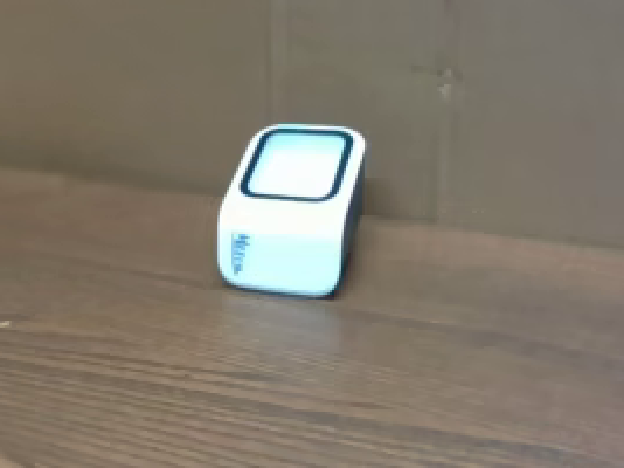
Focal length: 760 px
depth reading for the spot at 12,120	813 mm
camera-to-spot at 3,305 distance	528 mm
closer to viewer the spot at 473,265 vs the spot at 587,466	The spot at 587,466
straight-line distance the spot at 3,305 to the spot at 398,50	364 mm
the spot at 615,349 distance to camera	486 mm
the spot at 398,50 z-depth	620 mm
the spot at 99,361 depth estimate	463 mm
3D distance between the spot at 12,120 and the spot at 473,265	527 mm
